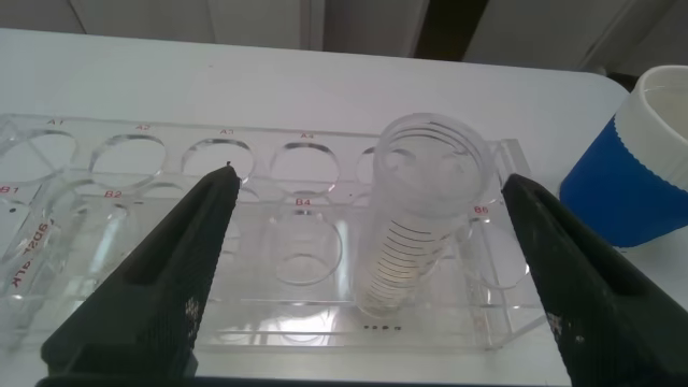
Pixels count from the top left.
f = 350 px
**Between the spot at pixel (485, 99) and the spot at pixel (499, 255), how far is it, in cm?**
It comes to 14.4 cm.

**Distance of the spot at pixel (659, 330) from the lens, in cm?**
Roughly 6.8 cm from the viewpoint.

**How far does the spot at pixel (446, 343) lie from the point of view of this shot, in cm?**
It's roughly 17.7 cm from the lens.

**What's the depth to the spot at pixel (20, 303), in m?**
Close to 0.160 m.

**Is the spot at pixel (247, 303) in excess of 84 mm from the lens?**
yes

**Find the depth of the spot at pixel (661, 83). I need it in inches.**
Roughly 7.1 in.

